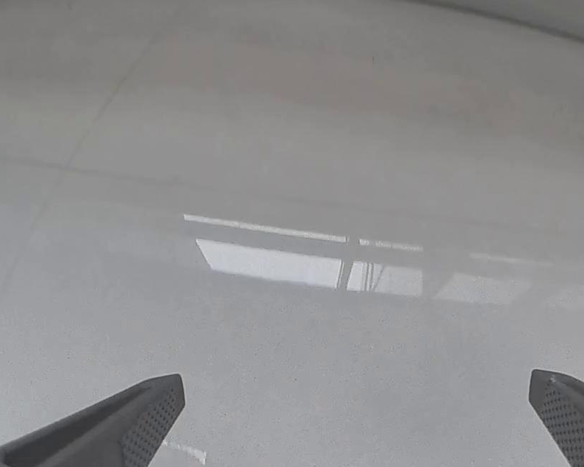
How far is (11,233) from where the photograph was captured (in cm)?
33.9

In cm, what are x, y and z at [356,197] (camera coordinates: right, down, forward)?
(6.2, -3.4, 35.0)

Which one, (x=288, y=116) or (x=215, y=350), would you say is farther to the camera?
(x=288, y=116)

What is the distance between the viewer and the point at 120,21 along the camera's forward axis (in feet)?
1.735

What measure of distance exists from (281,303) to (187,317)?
77mm

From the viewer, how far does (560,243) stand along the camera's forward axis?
0.314m

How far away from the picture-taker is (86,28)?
52.6cm

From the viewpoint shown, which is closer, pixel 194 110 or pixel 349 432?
pixel 349 432

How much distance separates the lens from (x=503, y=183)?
35.2cm

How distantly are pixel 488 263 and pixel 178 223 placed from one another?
11.31 inches

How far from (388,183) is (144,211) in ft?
0.784

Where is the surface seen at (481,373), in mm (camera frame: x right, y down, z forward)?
(147, 115, 264)

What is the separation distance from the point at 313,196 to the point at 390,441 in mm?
221

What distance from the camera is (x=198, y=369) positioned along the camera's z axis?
278mm

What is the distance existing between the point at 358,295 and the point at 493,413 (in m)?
0.145

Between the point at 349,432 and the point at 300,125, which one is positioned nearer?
the point at 349,432

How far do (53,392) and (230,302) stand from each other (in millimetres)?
165

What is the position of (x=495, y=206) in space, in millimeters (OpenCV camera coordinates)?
(205, -24, 339)

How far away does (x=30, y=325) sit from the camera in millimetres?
293

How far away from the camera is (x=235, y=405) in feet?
0.866

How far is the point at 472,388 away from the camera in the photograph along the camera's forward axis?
0.848 feet
